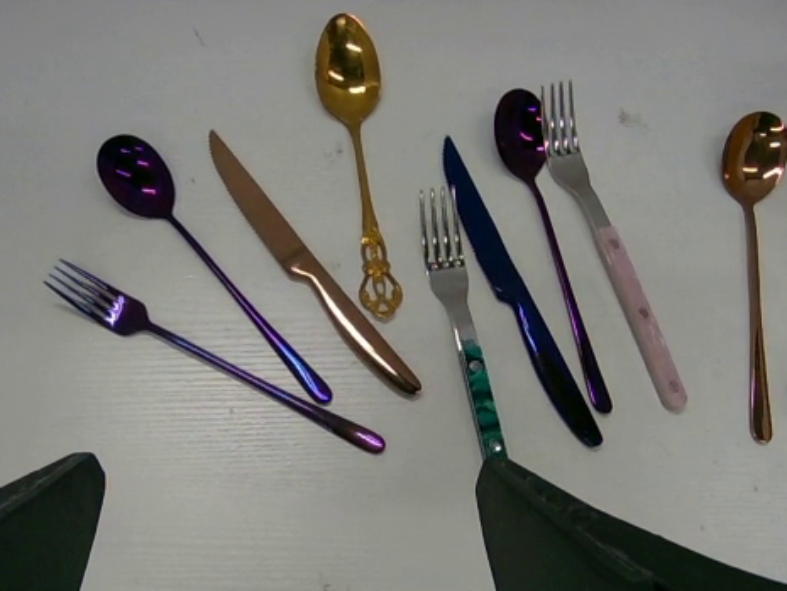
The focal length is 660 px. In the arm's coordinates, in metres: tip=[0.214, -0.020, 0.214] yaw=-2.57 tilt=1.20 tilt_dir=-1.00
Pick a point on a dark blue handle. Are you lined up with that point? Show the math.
Dark blue handle: pixel (547, 359)
Going straight down, the gripper lands at: (299, 552)
Gap right in the image ≈ 0.140 m
Gap up in the image ≈ 0.107 m
Image right, in the arm's axes = (cos(yaw), sin(yaw)) = (cos(-2.57), sin(-2.57)) = (-0.841, -0.541)
Image up, in the arm's axes = (-sin(yaw), cos(yaw)) = (0.541, -0.841)
Move = gap right × image right + gap up × image up = 0.140 × (-0.841, -0.541) + 0.107 × (0.541, -0.841) = (-0.060, -0.166) m
New position = tip + move = (0.214, -0.020) + (-0.060, -0.166) = (0.154, -0.186) m
Length of the move = √((-0.060)² + (-0.166)²) = 0.177 m
Lined up (within 0.02 m)? 0.177 ≥ 0.02, so no
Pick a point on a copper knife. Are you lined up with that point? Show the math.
Copper knife: pixel (276, 232)
Going straight down, the gripper lands at: (299, 552)
Gap right in the image ≈ -0.016 m
Gap up in the image ≈ 0.188 m
Image right, in the arm's axes = (cos(yaw), sin(yaw)) = (cos(-2.57), sin(-2.57)) = (-0.841, -0.541)
Image up, in the arm's axes = (-sin(yaw), cos(yaw)) = (0.541, -0.841)
Move = gap right × image right + gap up × image up = -0.016 × (-0.841, -0.541) + 0.188 × (0.541, -0.841) = (0.115, -0.149) m
New position = tip + move = (0.214, -0.020) + (0.115, -0.149) = (0.329, -0.169) m
Length of the move = √(0.115² + (-0.149)²) = 0.188 m
Lined up (within 0.02 m)? 0.188 ≥ 0.02, so no
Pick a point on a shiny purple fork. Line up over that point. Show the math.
Shiny purple fork: pixel (119, 312)
Going straight down, the gripper lands at: (299, 552)
Gap right in the image ≈ -0.106 m
Gap up in the image ≈ 0.133 m
Image right, in the arm's axes = (cos(yaw), sin(yaw)) = (cos(-2.57), sin(-2.57)) = (-0.841, -0.541)
Image up, in the arm's axes = (-sin(yaw), cos(yaw)) = (0.541, -0.841)
Move = gap right × image right + gap up × image up = -0.106 × (-0.841, -0.541) + 0.133 × (0.541, -0.841) = (0.161, -0.055) m
New position = tip + move = (0.214, -0.020) + (0.161, -0.055) = (0.375, -0.075) m
Length of the move = √(0.161² + (-0.055)²) = 0.170 m
Lined up before moving (within 0.02 m)? 0.170 ≥ 0.02, so no
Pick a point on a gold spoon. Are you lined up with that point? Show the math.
Gold spoon: pixel (347, 63)
Going straight down, the gripper lands at: (299, 552)
Gap right in the image ≈ 0.027 m
Gap up in the image ≈ 0.297 m
Image right, in the arm's axes = (cos(yaw), sin(yaw)) = (cos(-2.57), sin(-2.57)) = (-0.841, -0.541)
Image up, in the arm's axes = (-sin(yaw), cos(yaw)) = (0.541, -0.841)
Move = gap right × image right + gap up × image up = 0.027 × (-0.841, -0.541) + 0.297 × (0.541, -0.841) = (0.138, -0.264) m
New position = tip + move = (0.214, -0.020) + (0.138, -0.264) = (0.352, -0.284) m
Length of the move = √(0.138² + (-0.264)²) = 0.298 m
Lined up (within 0.02 m)? 0.298 ≥ 0.02, so no
